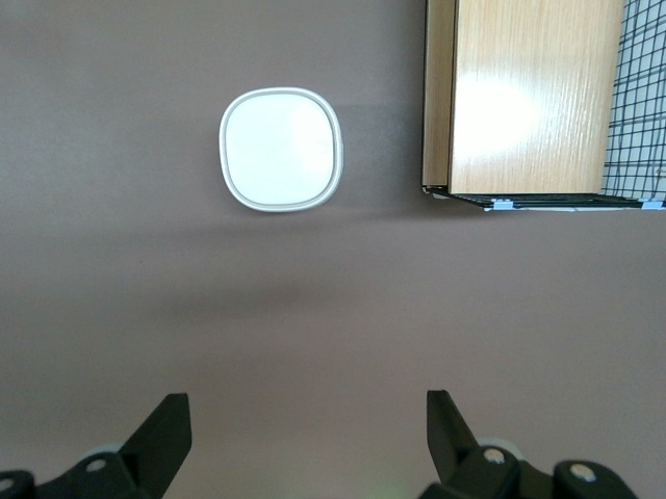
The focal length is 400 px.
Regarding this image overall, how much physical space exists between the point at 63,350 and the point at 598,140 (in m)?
0.776

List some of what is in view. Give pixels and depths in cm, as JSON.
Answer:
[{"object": "trash can", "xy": [282, 149], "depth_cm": 42.8}]

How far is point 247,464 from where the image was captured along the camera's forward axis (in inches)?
26.00

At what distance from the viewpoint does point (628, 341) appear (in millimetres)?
609

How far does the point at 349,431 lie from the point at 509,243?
1.270 feet

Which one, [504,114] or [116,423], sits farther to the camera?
[116,423]

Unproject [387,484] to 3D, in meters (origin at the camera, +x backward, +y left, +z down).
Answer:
(-0.664, -0.084, 0.392)

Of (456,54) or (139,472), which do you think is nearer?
(139,472)

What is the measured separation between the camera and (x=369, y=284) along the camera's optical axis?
0.596 metres

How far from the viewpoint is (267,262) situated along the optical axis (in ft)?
1.943

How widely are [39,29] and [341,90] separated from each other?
412 millimetres

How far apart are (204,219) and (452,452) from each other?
533 mm

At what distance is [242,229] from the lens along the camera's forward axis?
1.910 feet

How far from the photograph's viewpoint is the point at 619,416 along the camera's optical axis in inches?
24.99

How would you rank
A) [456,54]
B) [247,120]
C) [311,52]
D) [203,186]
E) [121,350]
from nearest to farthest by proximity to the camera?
[456,54]
[247,120]
[311,52]
[203,186]
[121,350]

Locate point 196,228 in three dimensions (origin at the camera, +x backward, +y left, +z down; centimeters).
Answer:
(-58.3, 20.6, -3.2)

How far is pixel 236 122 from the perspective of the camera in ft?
1.385

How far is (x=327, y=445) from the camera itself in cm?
65.1
